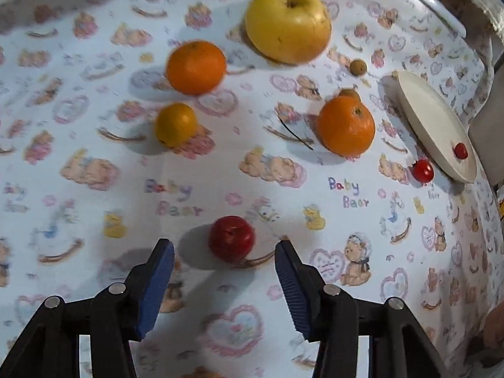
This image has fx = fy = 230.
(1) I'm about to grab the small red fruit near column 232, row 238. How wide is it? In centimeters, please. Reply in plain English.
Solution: Side to side, the width of the small red fruit near column 232, row 238 is about 2.5 cm.
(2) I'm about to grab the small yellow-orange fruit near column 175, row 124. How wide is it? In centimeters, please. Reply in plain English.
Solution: Side to side, the width of the small yellow-orange fruit near column 175, row 124 is about 2.9 cm.
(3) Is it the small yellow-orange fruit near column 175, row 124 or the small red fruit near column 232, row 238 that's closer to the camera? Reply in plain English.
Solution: When the small yellow-orange fruit near column 175, row 124 and the small red fruit near column 232, row 238 are compared by distance to the camera, the closer is the small red fruit.
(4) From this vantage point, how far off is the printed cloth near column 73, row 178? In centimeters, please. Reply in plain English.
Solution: The z-distance from the camera to the printed cloth near column 73, row 178 is 14.0 cm.
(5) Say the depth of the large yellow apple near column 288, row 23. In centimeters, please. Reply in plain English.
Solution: The camera sees the large yellow apple near column 288, row 23 at a depth of 16.1 cm.
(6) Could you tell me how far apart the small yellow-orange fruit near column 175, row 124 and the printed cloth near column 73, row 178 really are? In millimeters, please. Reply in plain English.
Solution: As the crow flies, the small yellow-orange fruit near column 175, row 124 to the printed cloth near column 73, row 178 is 83 mm.
